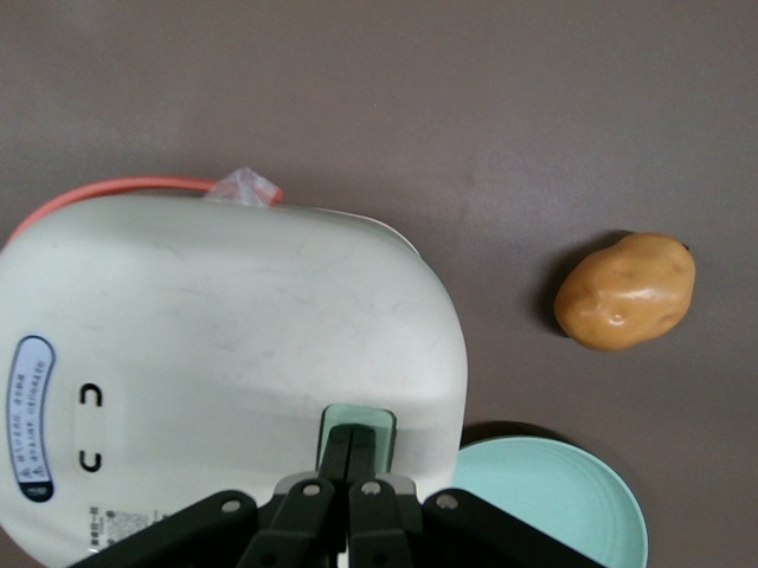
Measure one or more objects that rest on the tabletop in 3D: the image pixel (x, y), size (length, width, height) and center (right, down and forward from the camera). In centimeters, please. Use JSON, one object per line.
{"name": "yellow potato", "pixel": [629, 292], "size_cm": [8.6, 6.0, 5.5], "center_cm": [15.7, 0.4, 30.2]}

